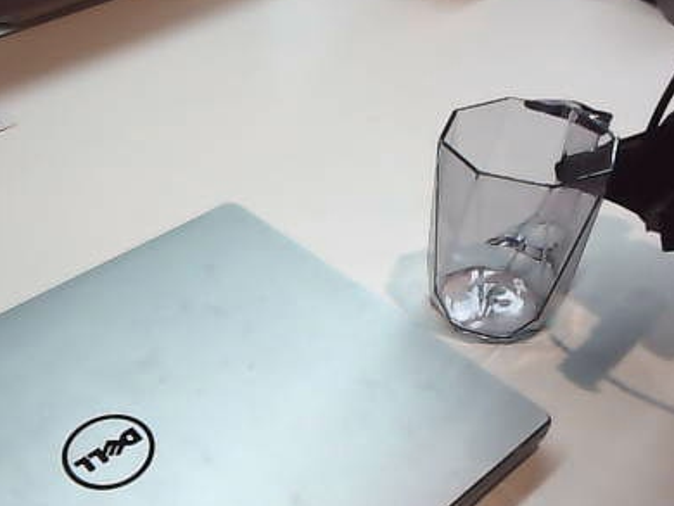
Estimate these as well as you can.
Q: To stop the cup seen at <522, 163> from being pushed sideways into the round Dell logo seen at <108, 451>, which side of the cup seen at <522, 163> should a stopper go on, right or left, as the camera sees it?
A: left
Q: If the cup seen at <522, 163> were shoved straight away from the round Dell logo seen at <108, 451>, which way would it slide in the camera's view, left or right?
A: right
Q: Which of the cup seen at <522, 163> or the round Dell logo seen at <108, 451> would be the wrong answer to 'which is smaller in real life?'
A: the cup
